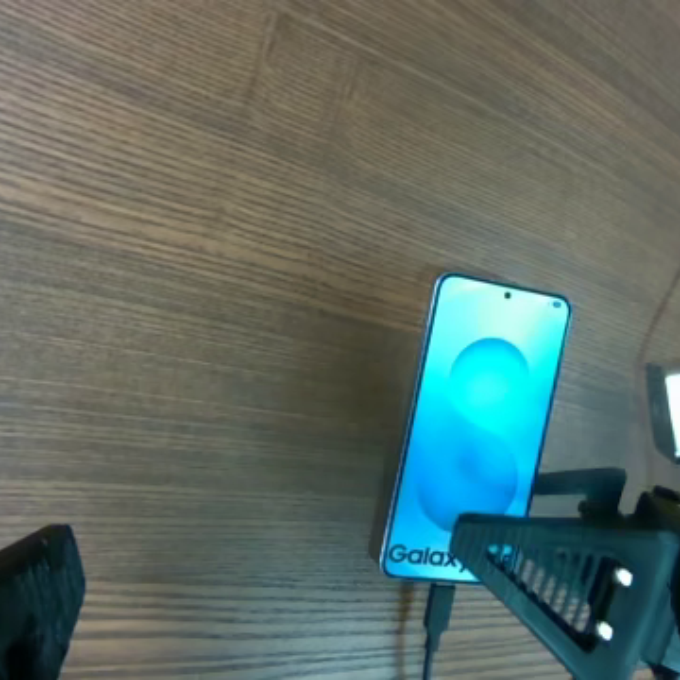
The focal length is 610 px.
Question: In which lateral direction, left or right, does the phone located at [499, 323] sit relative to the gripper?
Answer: right

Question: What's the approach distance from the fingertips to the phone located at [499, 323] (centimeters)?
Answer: 19.8 centimeters

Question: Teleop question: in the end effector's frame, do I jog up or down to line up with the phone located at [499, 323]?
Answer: down

